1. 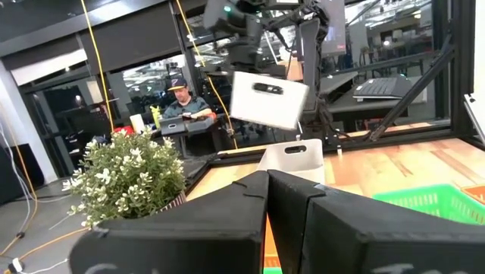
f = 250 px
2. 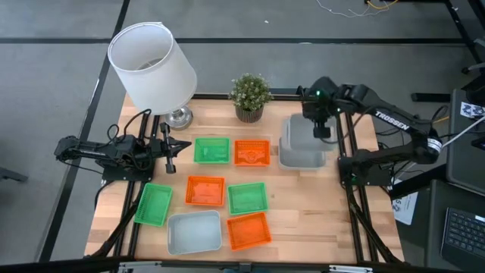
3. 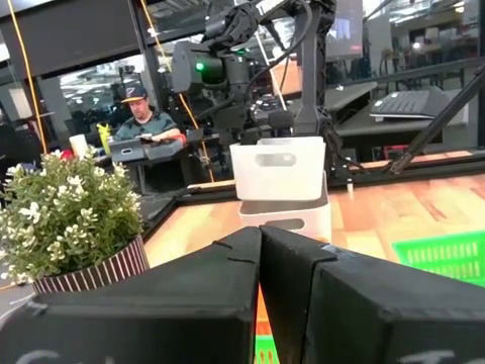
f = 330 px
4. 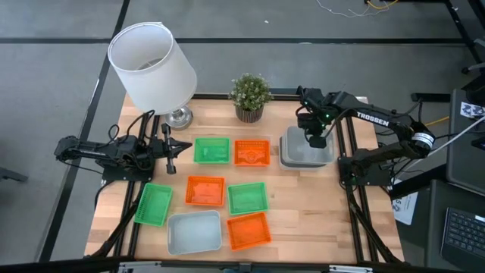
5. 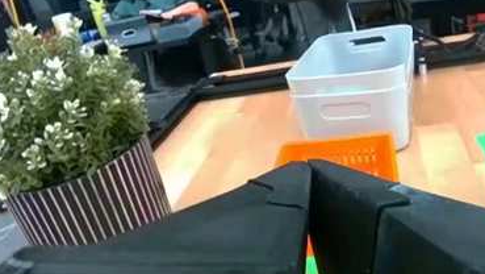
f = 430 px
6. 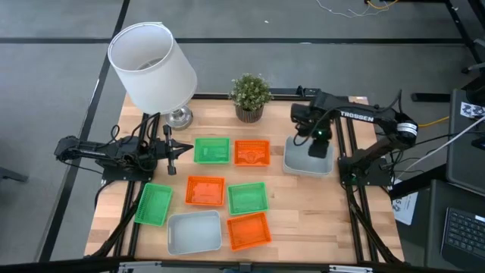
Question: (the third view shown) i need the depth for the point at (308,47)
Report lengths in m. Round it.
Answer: 0.6

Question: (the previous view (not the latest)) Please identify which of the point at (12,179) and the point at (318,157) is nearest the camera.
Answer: point at (12,179)

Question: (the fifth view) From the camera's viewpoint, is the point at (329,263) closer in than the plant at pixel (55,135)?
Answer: yes

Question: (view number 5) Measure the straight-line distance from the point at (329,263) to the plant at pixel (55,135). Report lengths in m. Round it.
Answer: 0.3

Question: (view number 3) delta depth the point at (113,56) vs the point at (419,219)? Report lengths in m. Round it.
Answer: 2.5

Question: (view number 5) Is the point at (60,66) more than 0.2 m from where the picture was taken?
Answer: yes

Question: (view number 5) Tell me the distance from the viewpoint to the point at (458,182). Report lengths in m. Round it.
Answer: 0.4

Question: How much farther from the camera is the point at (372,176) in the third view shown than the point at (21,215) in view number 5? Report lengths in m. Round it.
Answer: 0.4

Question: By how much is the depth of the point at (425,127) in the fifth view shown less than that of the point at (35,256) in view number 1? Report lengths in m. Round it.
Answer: 1.6

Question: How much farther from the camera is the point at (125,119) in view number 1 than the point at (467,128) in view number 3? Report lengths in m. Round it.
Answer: 2.5

